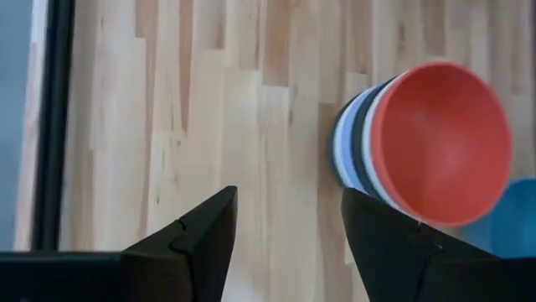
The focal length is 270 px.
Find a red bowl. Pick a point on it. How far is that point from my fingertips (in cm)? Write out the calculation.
Where the fingertips would meet: pixel (295, 200), depth ≈ 11.0 cm
Red bowl: pixel (441, 135), depth ≈ 31.1 cm
Forward = object depth - fingertip depth = 31.1 - 11.0 = 20.1 cm
Right of the fingertips ≈ 18.8 cm
Down from the fingertips ≈ -4.0 cm
Distance = √(forward² + right² + down²) = √(20.1² + 18.8² + (-4.0)²) = 27.8 cm
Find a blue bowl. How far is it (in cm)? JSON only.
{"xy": [501, 233], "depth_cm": 42.5}
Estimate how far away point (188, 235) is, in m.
0.07
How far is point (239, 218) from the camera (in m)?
0.36
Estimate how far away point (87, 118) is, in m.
0.33
